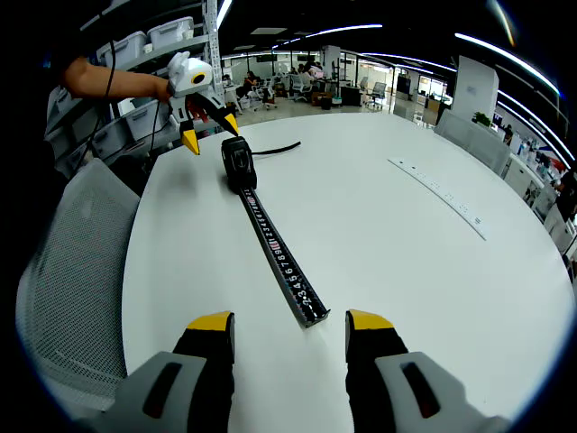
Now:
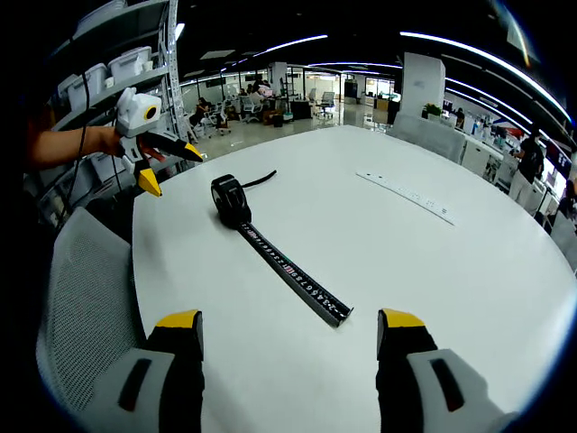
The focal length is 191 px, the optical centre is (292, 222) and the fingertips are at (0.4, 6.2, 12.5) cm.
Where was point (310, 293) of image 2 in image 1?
[287, 278]
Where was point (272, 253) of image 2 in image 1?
[264, 223]
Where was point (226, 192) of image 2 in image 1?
[232, 153]
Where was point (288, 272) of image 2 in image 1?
[271, 248]
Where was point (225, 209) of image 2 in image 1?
[230, 172]
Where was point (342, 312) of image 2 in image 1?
[316, 312]
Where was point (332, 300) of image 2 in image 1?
[309, 293]
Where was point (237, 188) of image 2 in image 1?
[244, 151]
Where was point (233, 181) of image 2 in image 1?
[242, 143]
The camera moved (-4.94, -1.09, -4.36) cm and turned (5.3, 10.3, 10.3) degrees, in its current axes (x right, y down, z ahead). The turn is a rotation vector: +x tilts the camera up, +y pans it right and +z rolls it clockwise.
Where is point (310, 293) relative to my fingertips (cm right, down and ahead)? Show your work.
Match in image 1: (287, 278)
Lens distortion: small
With the camera's turn undone = (287, 278) rotated by (-5.3, -10.3, -10.3) degrees = (264, 302)
Parallax in x = 264 - 310 = -46 px
Pixels from centre = 264 - 292 = -28 px
Depth = (focal length · move right - pixels from centre · move ahead) / parallax = (191 · (-4.94) - (-28) · (-4.36)) / (-46) = (-943.54 - 122.08) / (-46) = -1065.62 / (-46) = 23.2 cm
Right of the camera ≈ 2.4 cm
Down from the camera ≈ 9.1 cm
From the fingertips = (right, down, depth) - fingertips = (2.4, 9.1, 23.2) - (0.4, 6.2, 12.5) = (2.0, 2.9, 10.7) cm
Between the fingers? no
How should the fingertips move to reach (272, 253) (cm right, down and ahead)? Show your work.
Match in image 1: (264, 223)
Lens distortion: small
With the camera's turn undone = (264, 223) rotated by (-5.3, -10.3, -10.3) degrees = (230, 250)
Parallax in x = 230 - 272 = -42 px
Pixels from centre = 230 - 292 = -62 px
Depth = (focal length · move right - pixels from centre · move ahead) / parallax = (191 · (-4.94) - (-62) · (-4.36)) / (-42) = (-943.54 - 270.32) / (-42) = -1213.86 / (-42) = 28.9 cm
Right of the camera = (x - centre x) · depth / focal length = (272 - 292) · 28.9 / 191 = -3.0 cm
Down from the camera = (y - centre y) · depth / focal length = (253 - 222) · 28.9 / 191 = 4.7 cm
From the fingertips = (right, down, depth) - fingertips = (-3.0, 4.7, 28.9) - (0.4, 6.2, 12.5) = (-3.4, -1.5, 16.4) cm
Between the fingers? no
